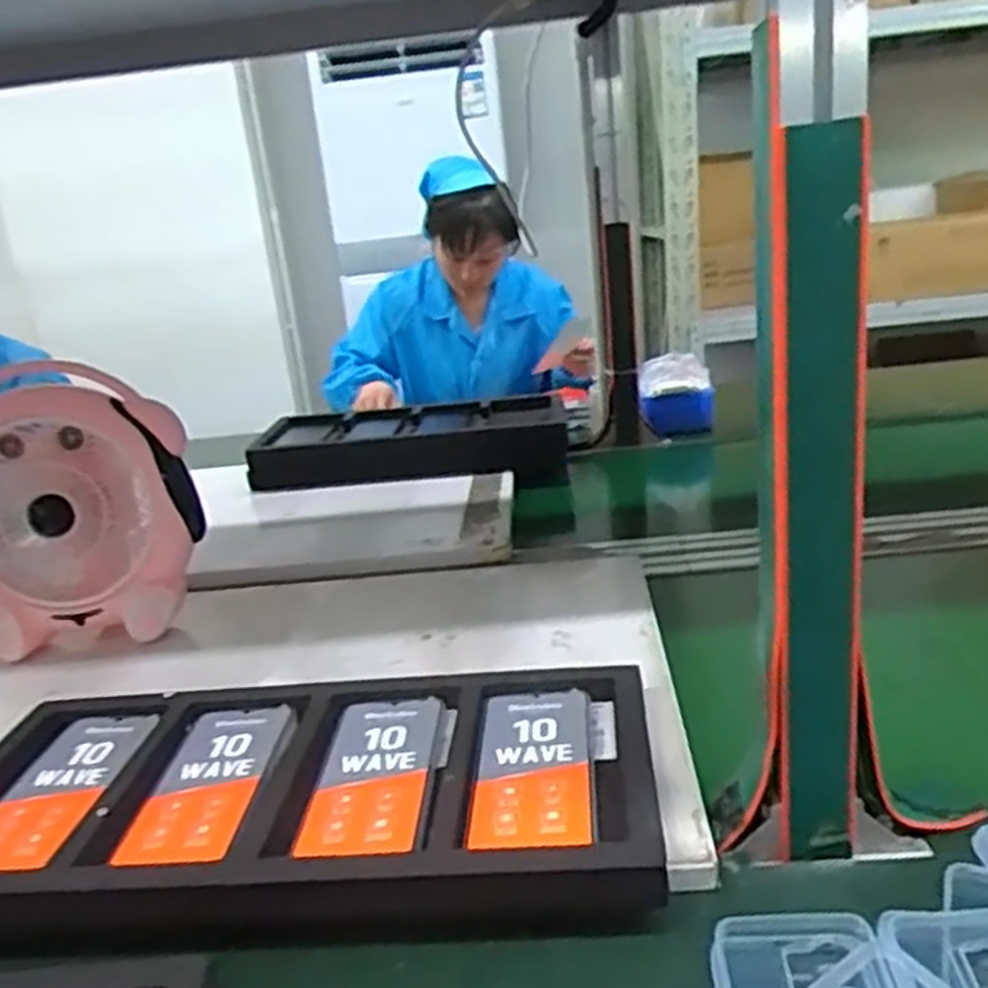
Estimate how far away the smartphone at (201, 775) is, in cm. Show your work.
Opposite edges: (109, 863), (290, 708)
Physical size across the view ≈ 16.5 cm
Size in pixels = √((290 − 109)² + (863 − 708)²) = 238 px
Focal length ≈ 900 px
Distance = focal length × physical size ÷ size in pixels = 900 × 16.5 ÷ 238 = 62.4 cm
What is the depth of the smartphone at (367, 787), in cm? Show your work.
Opposite edges: (439, 699), (295, 858)
Physical size across the view ≈ 14.6 cm
Size in pixels = √((439 − 295)² + (858 − 699)²) = 215 px
Distance = focal length × physical size ÷ size in pixels = 900 × 14.6 ÷ 215 = 61.1 cm
